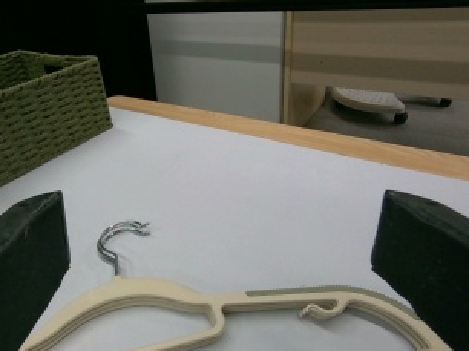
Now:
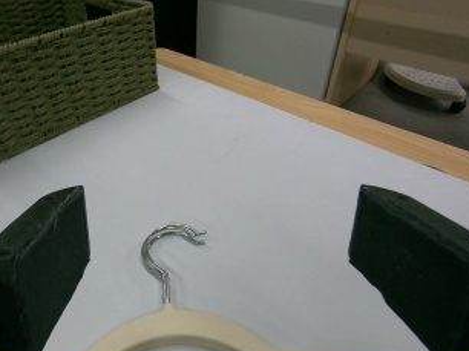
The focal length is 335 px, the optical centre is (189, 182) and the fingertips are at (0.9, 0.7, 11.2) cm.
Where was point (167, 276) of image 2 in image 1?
[116, 259]
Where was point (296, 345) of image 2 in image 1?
[220, 290]
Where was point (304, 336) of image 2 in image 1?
[226, 283]
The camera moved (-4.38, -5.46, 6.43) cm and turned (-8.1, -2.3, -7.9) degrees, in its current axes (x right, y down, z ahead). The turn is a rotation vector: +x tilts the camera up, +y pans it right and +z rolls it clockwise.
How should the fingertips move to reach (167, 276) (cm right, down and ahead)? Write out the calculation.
In image 1: (116, 259)
Lens distortion: small
Corrected for the turn = (116, 259) rotated by (8.1, 2.3, 7.9) degrees = (125, 201)
Shift in y = 201 - 276 = -75 px
Pixels from centre = 201 - 182 = 19 px
Depth = (focal length * move down - pixels from centre * move ahead) / shift = (335 * (-5.46) - 19 * 6.43) / (-75) = (-1829.1 - 122.17) / (-75) = -1951.27 / (-75) = 26.0 cm
Right of the camera = (x - centre x) * depth / focal length = (167 - 189) * 26.0 / 335 = -1.7 cm
Down from the camera = (y - centre y) * depth / focal length = (276 - 182) * 26.0 / 335 = 7.3 cm
Offset = (right, down, depth) - fingertips = (-1.7, 7.3, 26.0) - (0.9, 0.7, 11.2) = (-2.6, 6.6, 14.8) cm
Between the fingers? no
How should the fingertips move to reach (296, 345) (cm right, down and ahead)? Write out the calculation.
In image 1: (220, 290)
Lens distortion: small
Corrected for the turn = (220, 290) rotated by (8.1, 2.3, 7.9) degrees = (221, 244)
Shift in y = 244 - 345 = -101 px
Pixels from centre = 244 - 182 = 62 px
Depth = (focal length * move down - pixels from centre * move ahead) / shift = (335 * (-5.46) - 62 * 6.43) / (-101) = (-1829.1 - 398.66) / (-101) = -2227.76 / (-101) = 22.1 cm
Right of the camera: about 7.1 cm
Down from the camera: about 10.9 cm
Offset = (right, down, depth) - fingertips = (7.1, 10.9, 22.1) - (0.9, 0.7, 11.2) = (6.2, 10.2, 10.9) cm
Between the fingers? no
